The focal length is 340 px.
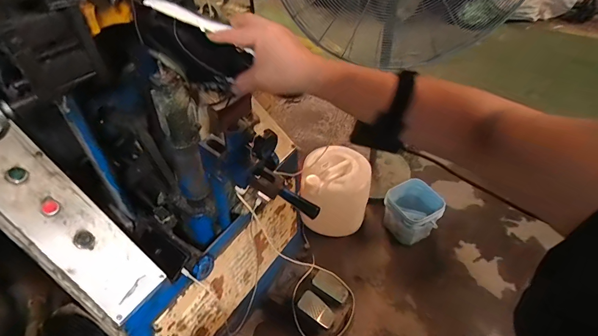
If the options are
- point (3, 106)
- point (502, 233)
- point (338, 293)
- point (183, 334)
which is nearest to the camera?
point (3, 106)

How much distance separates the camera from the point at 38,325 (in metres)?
0.943

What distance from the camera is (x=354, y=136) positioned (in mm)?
473

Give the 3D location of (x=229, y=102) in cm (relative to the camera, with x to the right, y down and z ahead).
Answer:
(-10.9, -10.4, 53.7)

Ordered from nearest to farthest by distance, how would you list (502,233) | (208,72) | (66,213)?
(208,72) < (66,213) < (502,233)

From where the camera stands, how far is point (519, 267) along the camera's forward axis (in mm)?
1471

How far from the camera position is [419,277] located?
1.457 m

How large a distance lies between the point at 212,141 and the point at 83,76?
255mm

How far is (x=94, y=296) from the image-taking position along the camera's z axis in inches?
27.02

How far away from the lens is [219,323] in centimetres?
103.0

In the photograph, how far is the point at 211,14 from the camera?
802 mm

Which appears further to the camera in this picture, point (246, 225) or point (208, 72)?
point (246, 225)

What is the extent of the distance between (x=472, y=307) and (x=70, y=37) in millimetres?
1545

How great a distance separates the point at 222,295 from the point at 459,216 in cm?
117.3

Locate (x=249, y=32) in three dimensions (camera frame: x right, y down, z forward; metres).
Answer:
(-0.059, -0.163, 0.410)

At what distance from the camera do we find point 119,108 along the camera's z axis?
3.154 ft

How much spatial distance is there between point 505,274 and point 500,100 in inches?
54.60

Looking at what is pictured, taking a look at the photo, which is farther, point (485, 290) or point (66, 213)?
point (485, 290)

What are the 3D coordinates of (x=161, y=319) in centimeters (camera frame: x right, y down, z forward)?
(-31.9, 35.0, 78.8)

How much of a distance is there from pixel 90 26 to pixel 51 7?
0.184ft

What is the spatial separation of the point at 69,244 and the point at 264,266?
62.3cm

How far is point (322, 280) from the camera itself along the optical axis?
1.302 meters

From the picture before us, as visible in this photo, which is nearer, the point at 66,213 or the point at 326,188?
the point at 66,213
